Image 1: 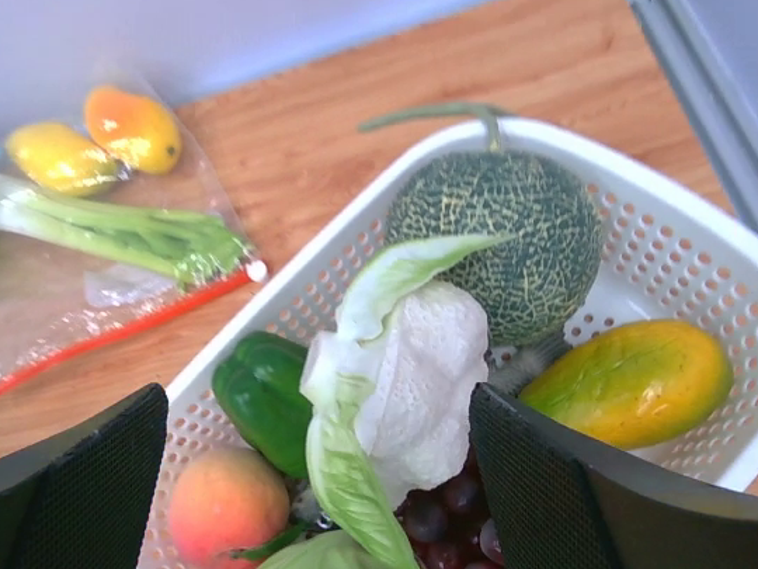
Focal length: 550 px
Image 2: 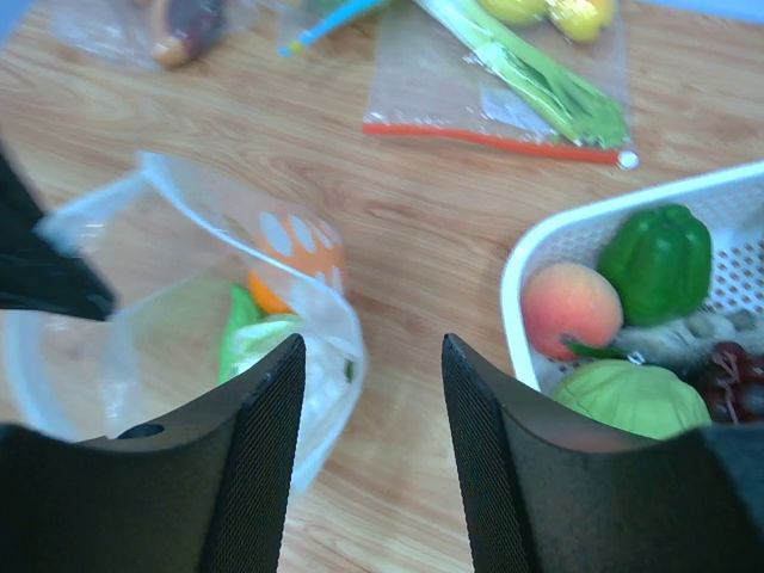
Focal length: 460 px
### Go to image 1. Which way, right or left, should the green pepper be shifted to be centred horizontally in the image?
right

